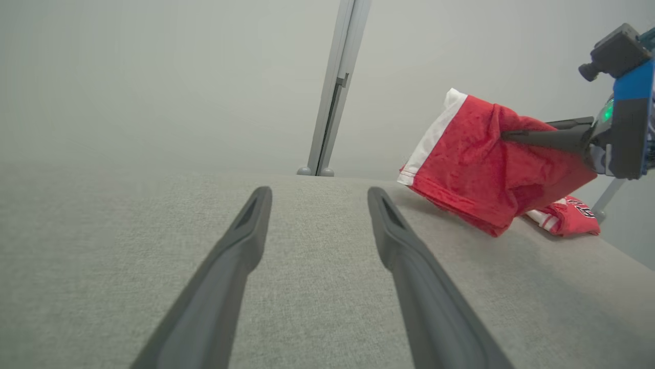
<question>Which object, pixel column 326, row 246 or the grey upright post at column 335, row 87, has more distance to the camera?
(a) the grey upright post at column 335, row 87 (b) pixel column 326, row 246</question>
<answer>(a)</answer>
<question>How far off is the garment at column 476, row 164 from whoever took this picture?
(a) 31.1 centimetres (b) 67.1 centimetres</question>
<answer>(a)</answer>
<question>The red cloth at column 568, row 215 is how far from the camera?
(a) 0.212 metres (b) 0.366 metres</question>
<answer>(b)</answer>
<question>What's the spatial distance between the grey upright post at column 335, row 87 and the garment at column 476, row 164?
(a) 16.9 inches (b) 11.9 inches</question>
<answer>(a)</answer>
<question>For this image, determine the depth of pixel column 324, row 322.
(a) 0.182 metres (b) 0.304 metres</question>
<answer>(a)</answer>
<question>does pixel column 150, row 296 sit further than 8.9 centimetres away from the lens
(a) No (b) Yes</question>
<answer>(b)</answer>
